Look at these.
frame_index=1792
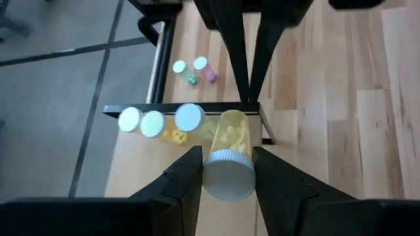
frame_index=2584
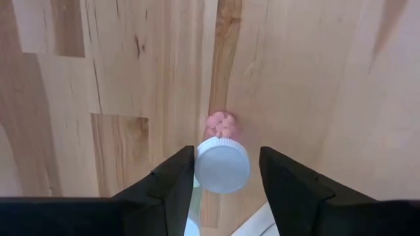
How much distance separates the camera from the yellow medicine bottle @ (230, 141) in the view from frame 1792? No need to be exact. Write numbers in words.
four inches
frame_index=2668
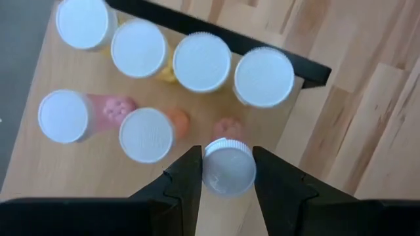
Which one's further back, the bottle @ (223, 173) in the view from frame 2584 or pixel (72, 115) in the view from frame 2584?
pixel (72, 115) in the view from frame 2584
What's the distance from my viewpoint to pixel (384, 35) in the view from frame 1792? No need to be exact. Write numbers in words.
thirteen inches
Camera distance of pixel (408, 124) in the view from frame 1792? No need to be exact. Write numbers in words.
twelve inches
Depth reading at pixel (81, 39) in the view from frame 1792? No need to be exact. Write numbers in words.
eighty-three inches
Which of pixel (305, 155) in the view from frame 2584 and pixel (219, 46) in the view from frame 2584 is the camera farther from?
pixel (305, 155) in the view from frame 2584
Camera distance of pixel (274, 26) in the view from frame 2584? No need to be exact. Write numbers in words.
five inches
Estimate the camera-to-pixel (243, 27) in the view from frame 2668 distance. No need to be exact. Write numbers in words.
eleven inches
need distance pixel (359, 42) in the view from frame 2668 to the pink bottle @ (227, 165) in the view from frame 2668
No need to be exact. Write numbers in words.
eleven inches
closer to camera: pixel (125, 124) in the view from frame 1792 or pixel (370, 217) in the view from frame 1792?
pixel (370, 217) in the view from frame 1792
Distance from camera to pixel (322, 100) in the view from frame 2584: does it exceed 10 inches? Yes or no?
no
